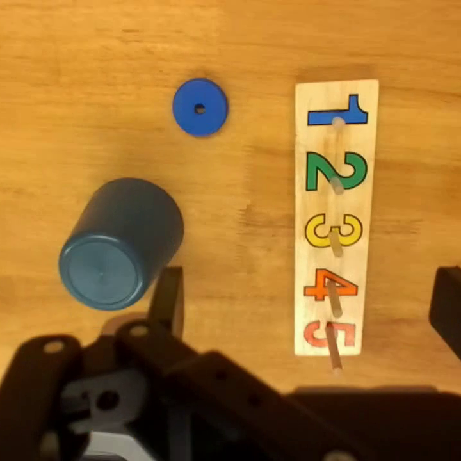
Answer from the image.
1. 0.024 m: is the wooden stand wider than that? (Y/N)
Y.
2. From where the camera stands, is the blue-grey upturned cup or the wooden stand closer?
blue-grey upturned cup
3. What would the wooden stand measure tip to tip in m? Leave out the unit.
0.224
